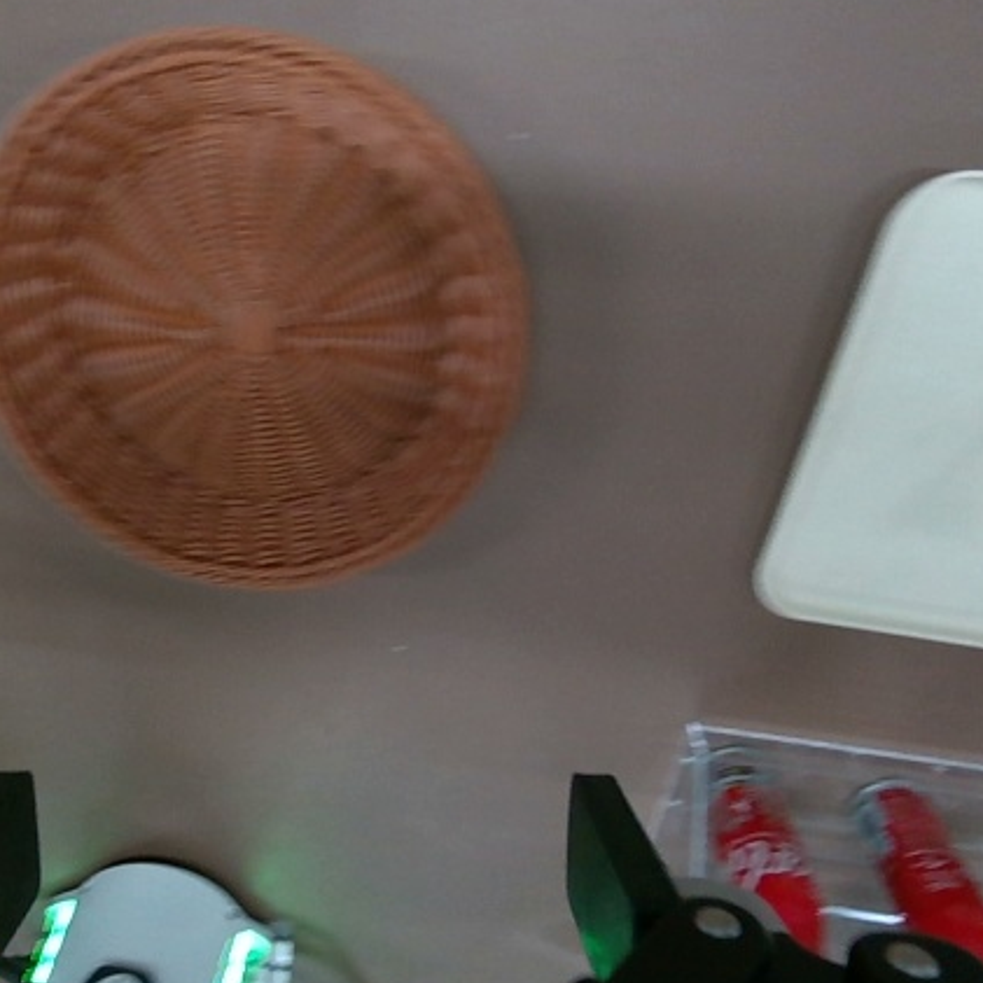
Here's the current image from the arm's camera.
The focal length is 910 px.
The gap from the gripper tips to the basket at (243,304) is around 14.9 inches.
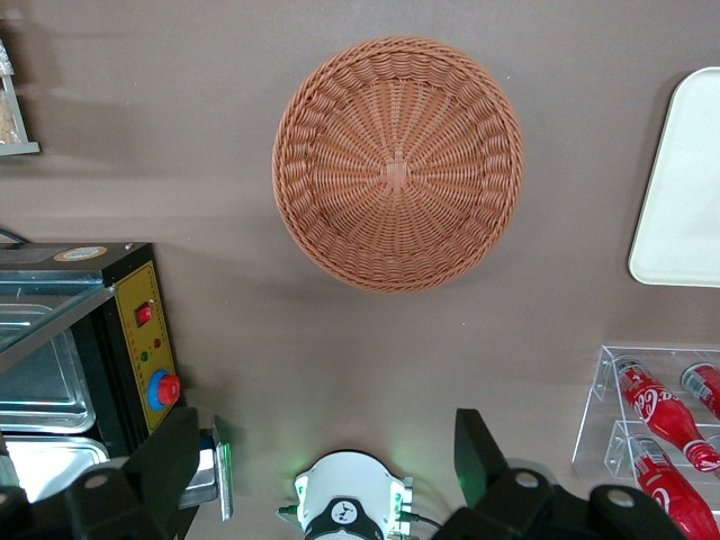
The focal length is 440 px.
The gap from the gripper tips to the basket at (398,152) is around 17.1 inches.
